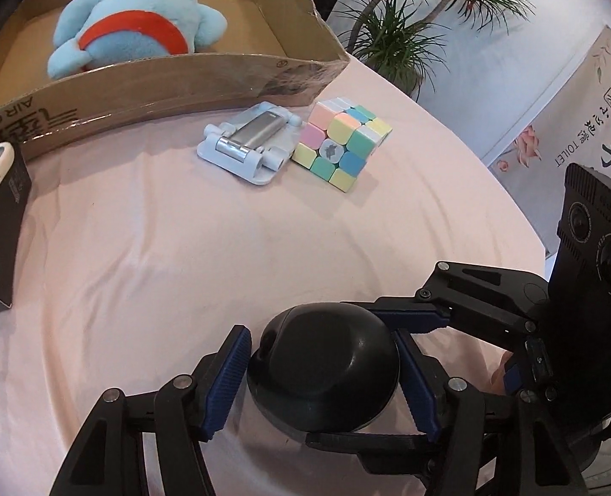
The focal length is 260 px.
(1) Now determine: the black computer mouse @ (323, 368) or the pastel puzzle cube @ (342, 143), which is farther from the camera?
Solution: The pastel puzzle cube is the more distant one.
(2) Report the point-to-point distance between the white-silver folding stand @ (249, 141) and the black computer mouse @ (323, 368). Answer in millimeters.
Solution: approx 155 mm
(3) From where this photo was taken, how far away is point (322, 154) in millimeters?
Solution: Roughly 197 mm.
